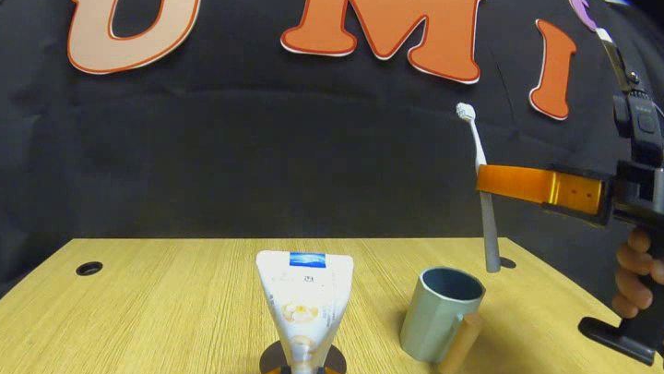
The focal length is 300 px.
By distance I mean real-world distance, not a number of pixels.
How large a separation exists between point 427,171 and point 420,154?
53 mm

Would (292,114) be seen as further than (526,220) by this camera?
No

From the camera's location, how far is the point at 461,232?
0.81 m

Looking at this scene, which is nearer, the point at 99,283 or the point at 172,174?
the point at 99,283

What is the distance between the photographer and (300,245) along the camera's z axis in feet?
2.13

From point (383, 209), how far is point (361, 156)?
6.56 inches

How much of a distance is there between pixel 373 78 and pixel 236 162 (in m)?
0.33

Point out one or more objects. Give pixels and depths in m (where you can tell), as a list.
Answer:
- dark round coaster (270, 360)
- soft toothpaste (302, 304): 0.125 m
- cup (441, 313)

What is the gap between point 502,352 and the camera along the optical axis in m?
0.33

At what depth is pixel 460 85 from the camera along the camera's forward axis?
581 millimetres

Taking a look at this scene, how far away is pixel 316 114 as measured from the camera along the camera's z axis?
565 mm

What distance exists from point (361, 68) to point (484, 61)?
0.30 meters

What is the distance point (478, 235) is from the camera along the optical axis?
2.736 feet

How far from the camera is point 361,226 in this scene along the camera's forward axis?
723mm

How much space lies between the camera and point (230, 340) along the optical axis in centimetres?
32.4

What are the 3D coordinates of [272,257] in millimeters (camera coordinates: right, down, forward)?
(-31, 42, 149)

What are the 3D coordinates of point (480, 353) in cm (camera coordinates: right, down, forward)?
(23.3, 26.2, 33.4)

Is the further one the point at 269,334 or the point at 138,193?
the point at 138,193
